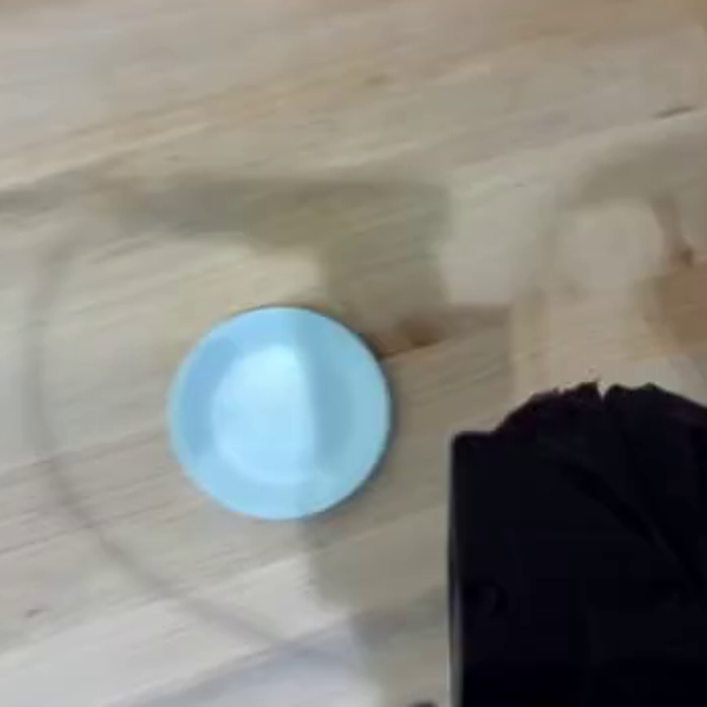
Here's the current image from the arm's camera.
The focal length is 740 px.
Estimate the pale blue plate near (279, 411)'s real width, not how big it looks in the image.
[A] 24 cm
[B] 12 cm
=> B
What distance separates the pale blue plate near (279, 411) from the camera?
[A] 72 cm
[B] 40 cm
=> B
